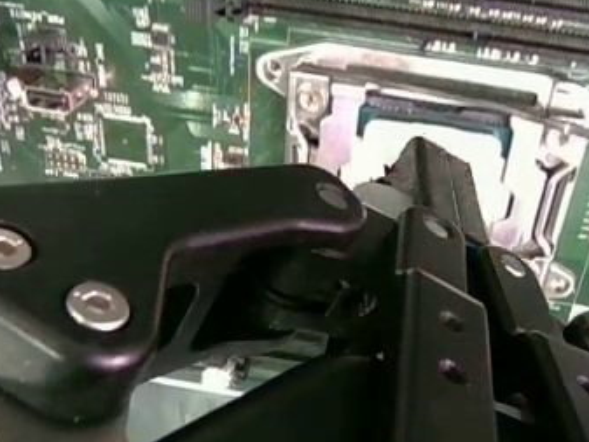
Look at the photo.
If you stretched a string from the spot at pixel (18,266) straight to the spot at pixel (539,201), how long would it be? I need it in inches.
6.2 in

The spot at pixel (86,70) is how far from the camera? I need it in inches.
8.5 in

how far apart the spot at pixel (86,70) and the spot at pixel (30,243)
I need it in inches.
5.8 in

